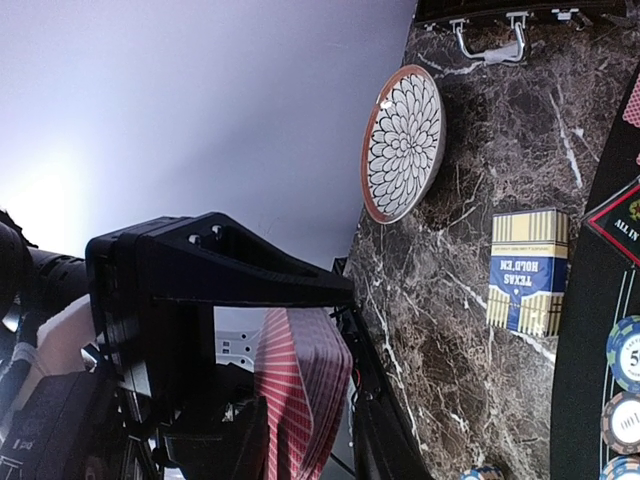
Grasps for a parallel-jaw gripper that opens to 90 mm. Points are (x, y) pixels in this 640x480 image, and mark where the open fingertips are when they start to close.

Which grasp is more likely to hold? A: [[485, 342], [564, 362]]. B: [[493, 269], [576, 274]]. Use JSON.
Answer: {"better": "B", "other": "misses"}

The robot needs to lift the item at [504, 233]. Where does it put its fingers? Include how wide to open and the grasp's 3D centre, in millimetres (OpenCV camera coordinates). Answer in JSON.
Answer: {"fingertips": [[503, 209], [576, 242]], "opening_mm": 83, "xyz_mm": [174, -13, 225]}

